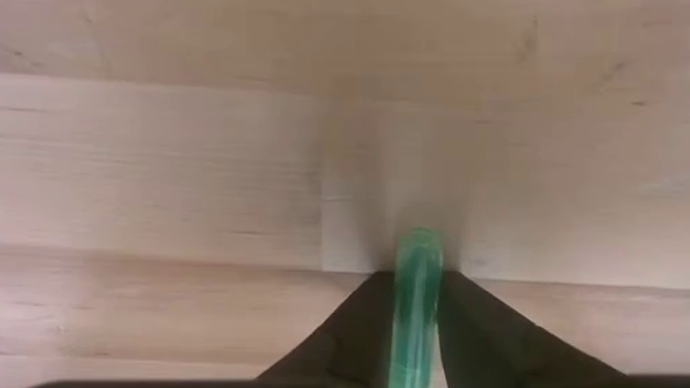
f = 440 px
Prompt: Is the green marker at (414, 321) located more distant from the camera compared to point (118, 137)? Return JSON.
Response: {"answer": true}

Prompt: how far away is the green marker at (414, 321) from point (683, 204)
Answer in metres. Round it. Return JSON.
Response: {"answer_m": 0.06}

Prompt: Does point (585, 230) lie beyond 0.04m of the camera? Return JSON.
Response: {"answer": true}

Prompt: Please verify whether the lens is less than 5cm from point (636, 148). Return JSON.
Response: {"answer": false}

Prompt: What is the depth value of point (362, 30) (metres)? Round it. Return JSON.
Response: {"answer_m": 0.06}

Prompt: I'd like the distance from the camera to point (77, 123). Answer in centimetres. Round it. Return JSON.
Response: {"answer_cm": 7}

